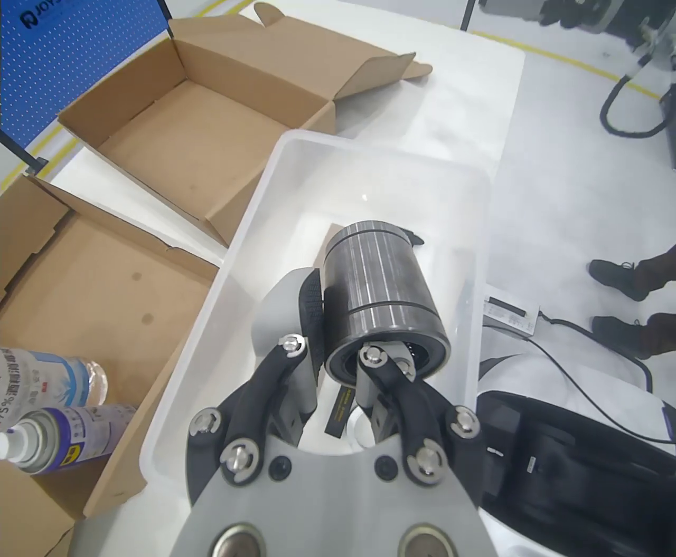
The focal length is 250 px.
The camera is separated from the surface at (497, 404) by 25.8 in.
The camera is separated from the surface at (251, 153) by 14.0 in.
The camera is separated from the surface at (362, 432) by 9.2 in.
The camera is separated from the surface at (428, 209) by 11.0 in.
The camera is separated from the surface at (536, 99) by 58.7 in.
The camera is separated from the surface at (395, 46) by 17.8 in.
